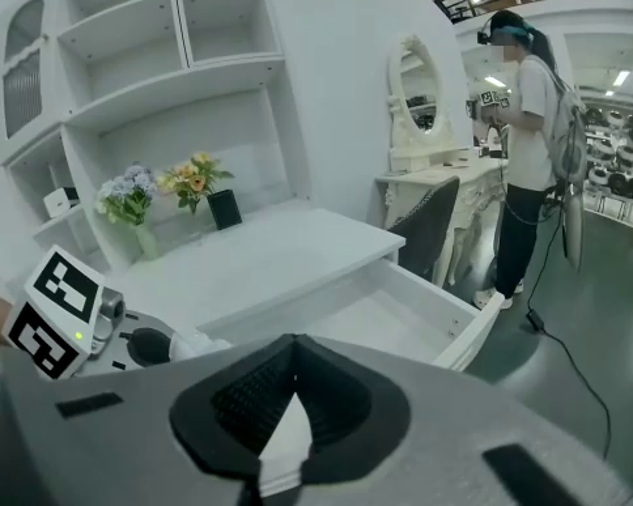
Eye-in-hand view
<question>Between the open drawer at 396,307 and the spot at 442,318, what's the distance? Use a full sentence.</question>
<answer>The 3D distance between the open drawer at 396,307 and the spot at 442,318 comes to 4.1 inches.</answer>
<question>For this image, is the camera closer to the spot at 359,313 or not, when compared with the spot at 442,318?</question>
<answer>no</answer>
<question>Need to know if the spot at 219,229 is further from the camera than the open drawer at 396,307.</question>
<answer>yes</answer>
